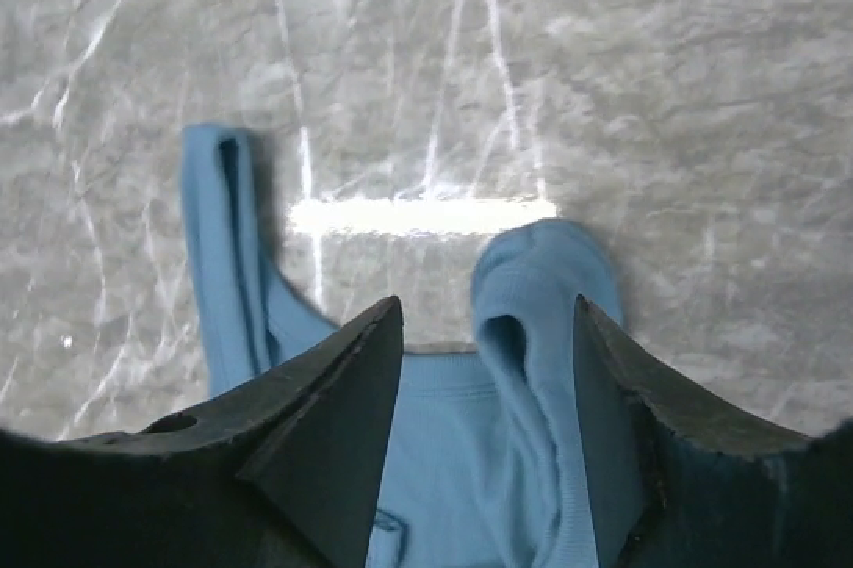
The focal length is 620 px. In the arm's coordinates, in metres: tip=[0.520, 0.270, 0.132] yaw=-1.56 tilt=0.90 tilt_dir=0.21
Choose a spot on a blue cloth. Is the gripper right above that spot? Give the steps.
Blue cloth: at (482, 531)
Going straight down, the gripper lands at: (539, 291)
Error right in the image ~ -0.035 m
Error up in the image ~ -0.111 m
Image right, in the arm's axes = (cos(yaw), sin(yaw)) = (cos(-1.56), sin(-1.56)) = (0.011, -1.000)
Image up, in the arm's axes = (-sin(yaw), cos(yaw)) = (1.000, 0.011)
Move = error right * image right + error up * image up = -0.035 * (0.011, -1.000) + (-0.111) * (1.000, 0.011) = (-0.111, 0.034) m
Target = tip + move = (0.520, 0.270) + (-0.111, 0.034) = (0.409, 0.304) m
Length of the move = sqrt((-0.111)**2 + 0.034**2) = 0.116 m
Lined up (within 0.02 m)? 0.116 >= 0.02, so no
